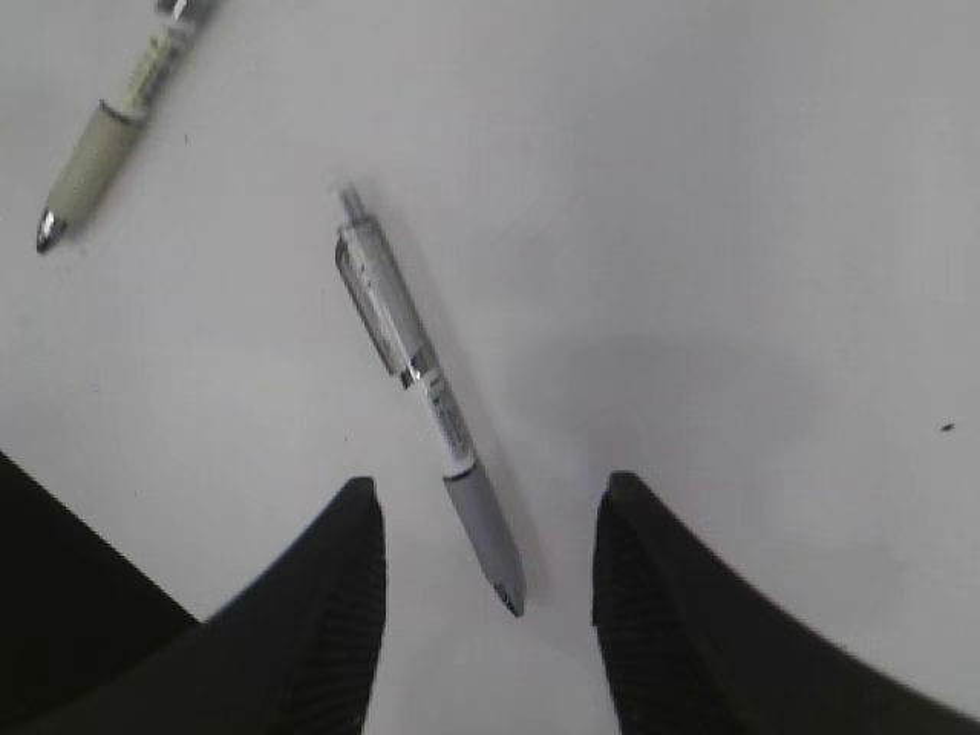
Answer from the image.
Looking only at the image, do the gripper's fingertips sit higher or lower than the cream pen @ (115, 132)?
lower
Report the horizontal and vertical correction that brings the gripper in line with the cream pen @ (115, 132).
4.2 inches to the left, 1.4 inches up
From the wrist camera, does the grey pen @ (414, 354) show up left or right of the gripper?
left
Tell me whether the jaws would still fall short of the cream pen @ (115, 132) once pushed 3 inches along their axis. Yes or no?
yes
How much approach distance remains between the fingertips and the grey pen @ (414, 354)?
~4.4 inches
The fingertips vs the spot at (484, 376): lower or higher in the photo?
lower
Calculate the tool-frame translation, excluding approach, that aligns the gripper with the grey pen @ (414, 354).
0.8 inches to the left, 1.1 inches down
